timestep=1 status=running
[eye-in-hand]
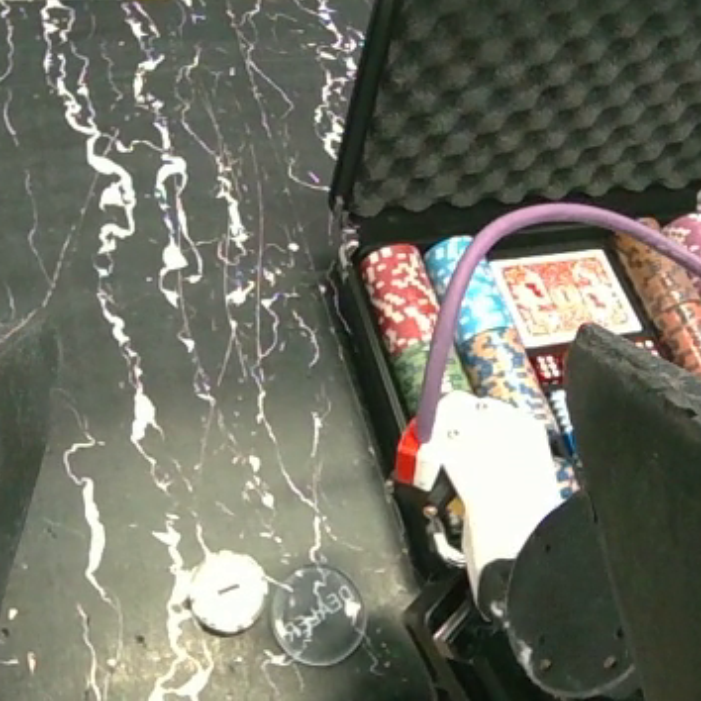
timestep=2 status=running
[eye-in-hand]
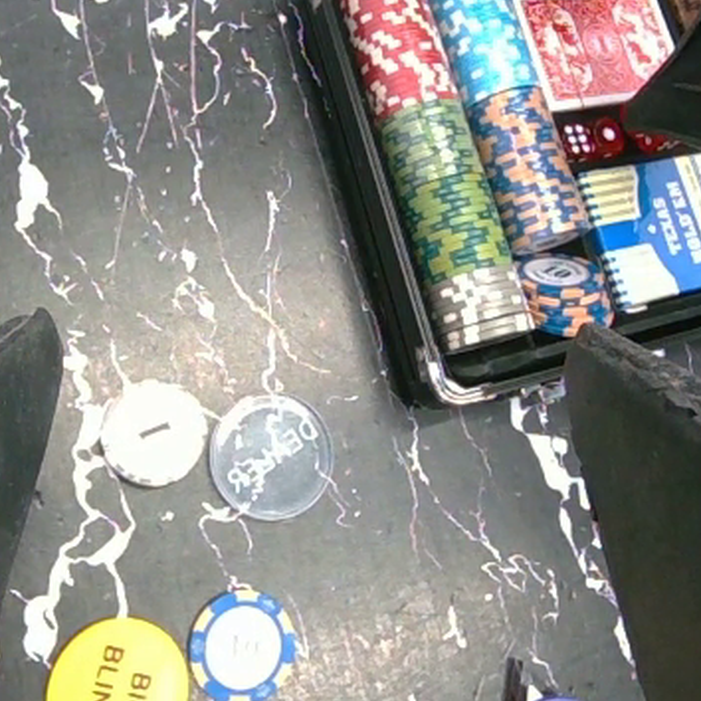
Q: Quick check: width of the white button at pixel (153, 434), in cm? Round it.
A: 4
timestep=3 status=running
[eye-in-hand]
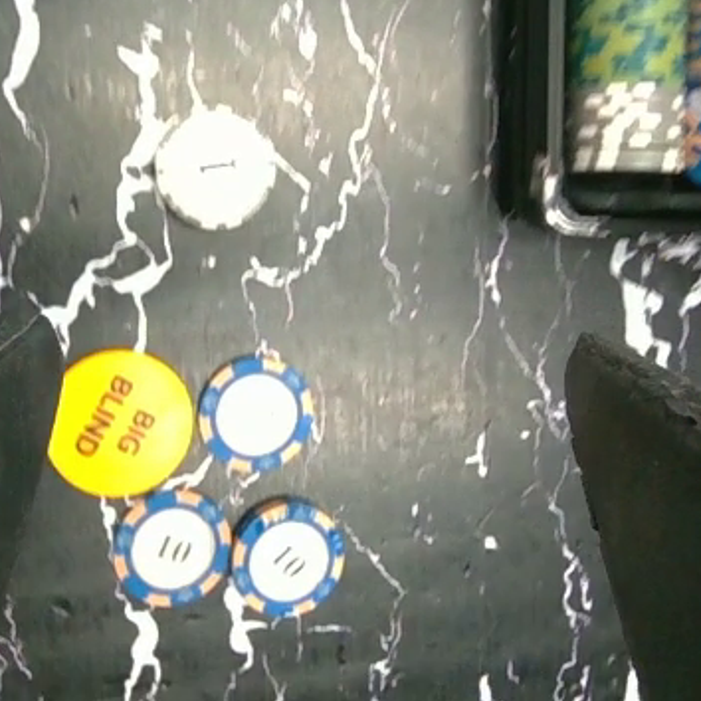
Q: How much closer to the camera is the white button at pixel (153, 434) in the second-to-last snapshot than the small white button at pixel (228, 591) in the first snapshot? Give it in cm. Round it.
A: 11
